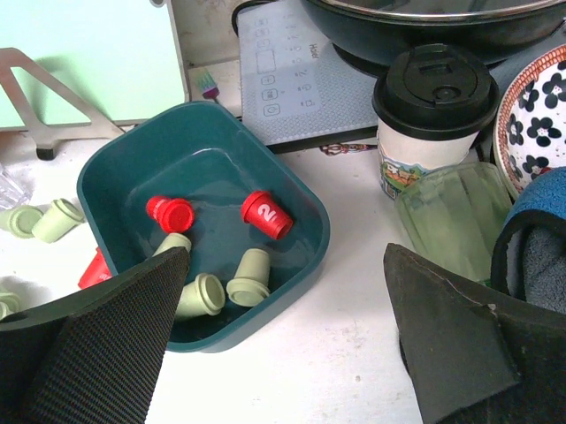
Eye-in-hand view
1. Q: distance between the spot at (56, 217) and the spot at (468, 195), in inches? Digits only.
15.2
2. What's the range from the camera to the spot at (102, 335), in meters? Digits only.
0.083
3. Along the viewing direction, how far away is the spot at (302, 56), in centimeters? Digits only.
41.1
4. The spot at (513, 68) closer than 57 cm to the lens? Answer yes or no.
yes
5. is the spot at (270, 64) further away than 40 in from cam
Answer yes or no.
no
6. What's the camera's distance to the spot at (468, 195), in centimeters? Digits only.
24.2
